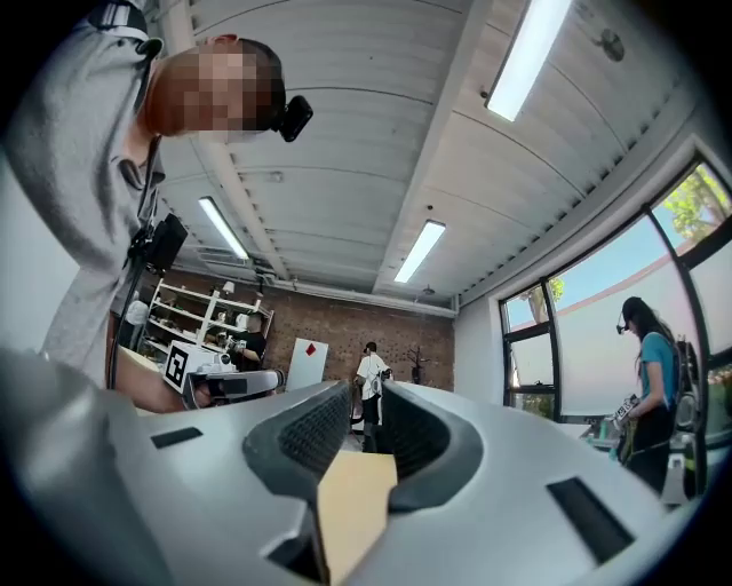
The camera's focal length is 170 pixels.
**Using depth, how far is the spot at 308,226 from the spot at 309,191? (in centimetres) Tell me briefly.**
Approximately 55 cm.

**What depth would a depth sensor at the camera report for the spot at 411,324? (in centimetres) Tell me briefly.**
Somewhere near 339 cm.

**What depth does the camera see the spot at 358,173 at? (in centimetres) Answer in a sentence.**
It's about 142 cm away.

**Need depth of the spot at 357,350 from the camera. (in centimetres) Answer in a sentence.**
The depth is 313 cm.

**How far does the camera sit from the spot at 225,386? (in centimetres) Tell me briefly.**
Approximately 17 cm.

**Where along the depth axis is the spot at 308,226, counting from the camera? (in centimetres) Tell me briefly.**
Close to 215 cm.

**What depth would a depth sensor at the camera report for the spot at 452,367? (in centimetres) Tell me briefly.**
About 316 cm.

**Camera distance of the spot at 309,191? (in centimetres) Tell me briefly.**
About 166 cm from the camera.

